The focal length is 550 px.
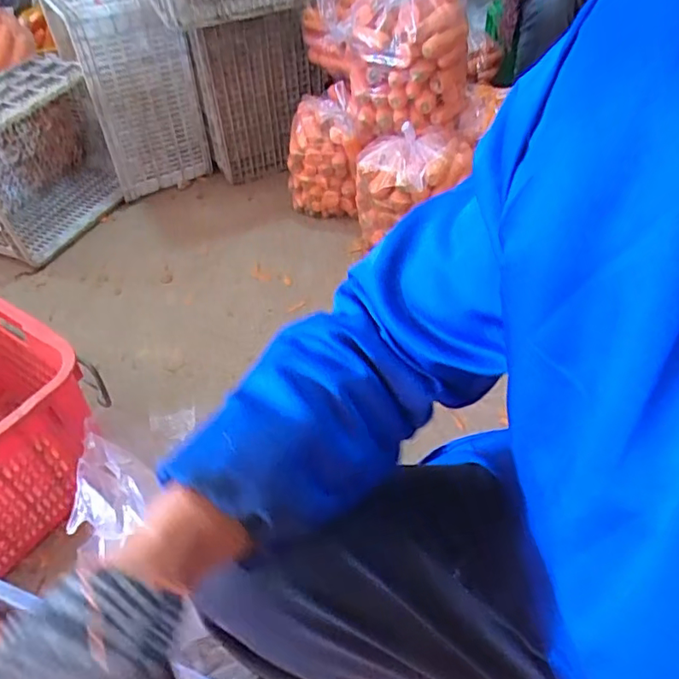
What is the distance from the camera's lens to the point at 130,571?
272 millimetres

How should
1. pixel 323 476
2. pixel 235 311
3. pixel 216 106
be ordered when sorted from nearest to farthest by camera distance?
1. pixel 323 476
2. pixel 235 311
3. pixel 216 106

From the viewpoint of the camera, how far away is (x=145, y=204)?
5.870 feet

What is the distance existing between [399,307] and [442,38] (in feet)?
3.39

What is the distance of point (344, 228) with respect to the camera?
1.56m

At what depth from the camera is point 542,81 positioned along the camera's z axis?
245 millimetres

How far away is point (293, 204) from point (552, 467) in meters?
1.55

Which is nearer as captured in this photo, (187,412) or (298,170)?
(187,412)

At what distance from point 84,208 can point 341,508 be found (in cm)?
175.9

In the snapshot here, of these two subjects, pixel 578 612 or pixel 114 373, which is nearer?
pixel 578 612

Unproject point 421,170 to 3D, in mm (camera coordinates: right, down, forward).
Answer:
(178, -368, 1205)

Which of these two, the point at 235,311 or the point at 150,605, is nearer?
the point at 150,605

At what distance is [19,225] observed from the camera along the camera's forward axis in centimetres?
168.8

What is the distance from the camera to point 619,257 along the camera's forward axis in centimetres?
22.4

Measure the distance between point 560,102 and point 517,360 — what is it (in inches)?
4.72

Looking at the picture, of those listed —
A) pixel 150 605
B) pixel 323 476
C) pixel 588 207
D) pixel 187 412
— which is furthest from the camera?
pixel 187 412

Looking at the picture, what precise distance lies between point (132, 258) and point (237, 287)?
367 millimetres

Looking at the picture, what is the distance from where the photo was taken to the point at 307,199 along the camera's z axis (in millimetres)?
1621

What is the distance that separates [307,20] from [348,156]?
435 millimetres

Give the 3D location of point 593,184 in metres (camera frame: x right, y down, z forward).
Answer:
(0.102, -0.062, 0.224)

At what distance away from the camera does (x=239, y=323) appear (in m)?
1.35

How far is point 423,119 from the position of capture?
4.204 feet

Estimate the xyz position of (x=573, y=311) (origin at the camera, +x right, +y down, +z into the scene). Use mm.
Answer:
(101, -12, 242)
